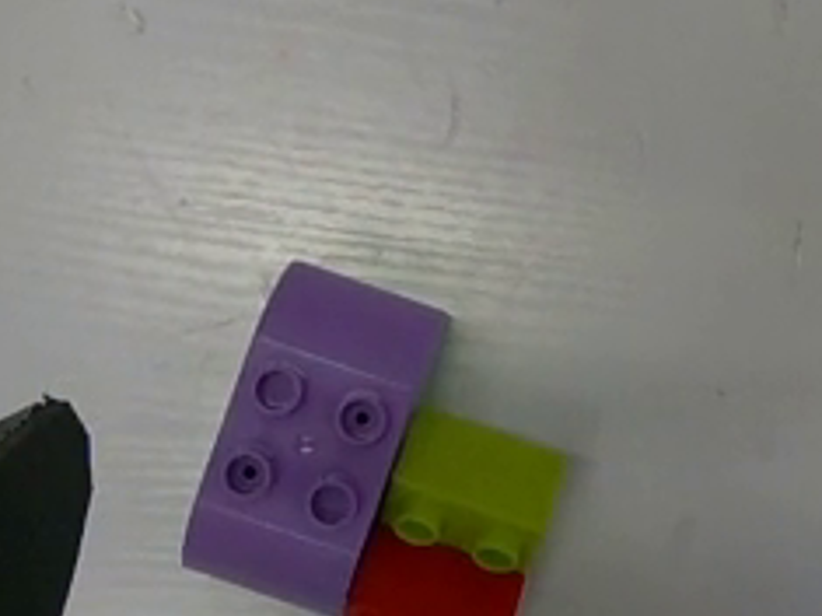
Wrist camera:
In the robot's view, is the purple brick at (344, 355) narrower than 0.06 meters?
Options: No | Yes

Yes

Keeping the purple brick at (344, 355) where it is, which way must the green brick at (473, 491) be moved to reach it, right or left?
Options: right | left

left

If the green brick at (473, 491) is your reference, is the purple brick at (344, 355) up or down in this image?
Options: up | down

up

